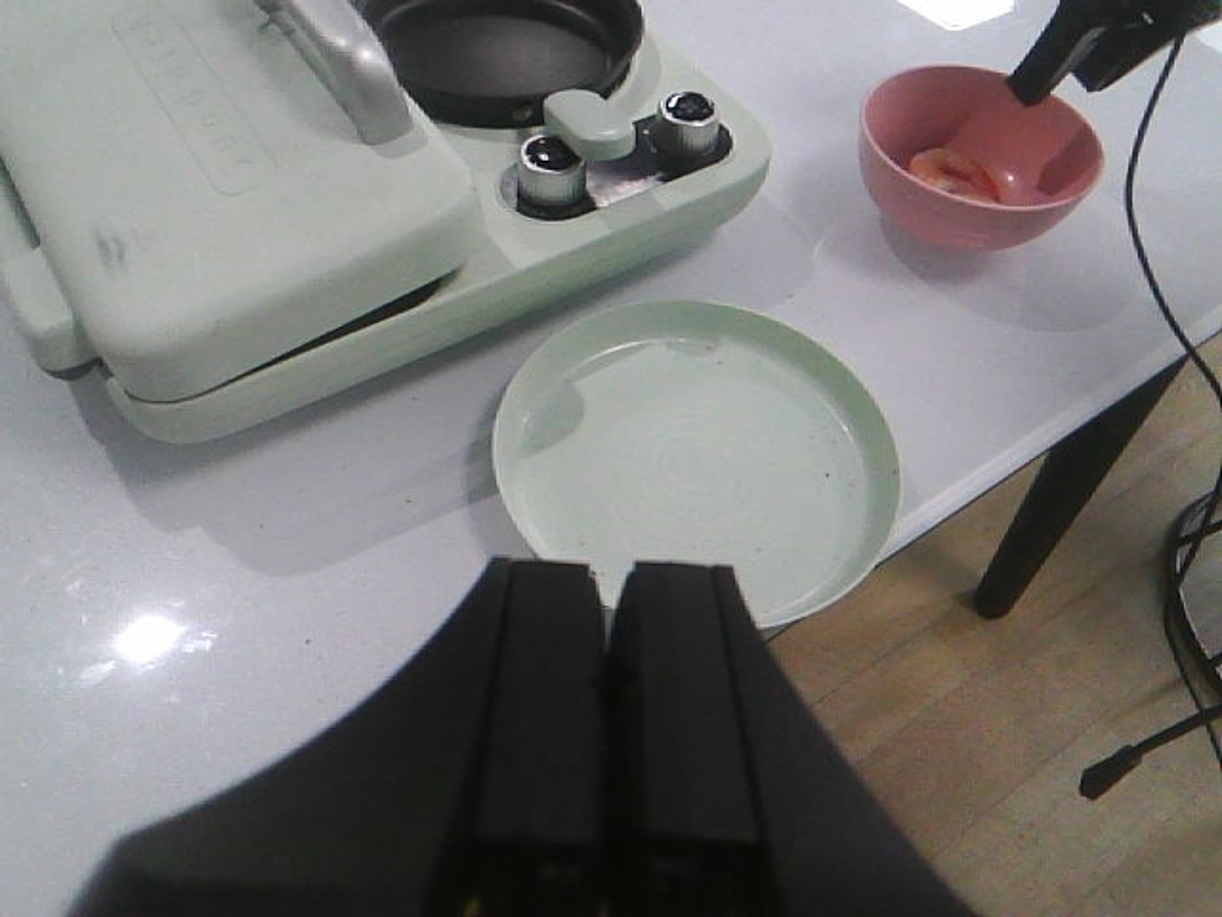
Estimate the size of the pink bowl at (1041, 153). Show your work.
Physical span ≈ 13.2 cm
Edges: (860, 146), (1101, 172)
Apparent span = √((1101 - 860)² + (172 - 146)²) = 242 px
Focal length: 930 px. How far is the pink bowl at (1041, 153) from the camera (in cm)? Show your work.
Distance from the camera = focal length × physical span / apparent span = 930 × 13.2 / 242 = 50.7 cm
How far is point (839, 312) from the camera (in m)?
0.517
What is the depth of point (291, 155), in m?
0.398
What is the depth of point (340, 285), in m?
0.379
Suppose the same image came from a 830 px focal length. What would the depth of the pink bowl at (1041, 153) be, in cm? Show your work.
Distance from the camera = focal length × physical span / apparent span = 830 × 13.2 / 242 = 45.3 cm
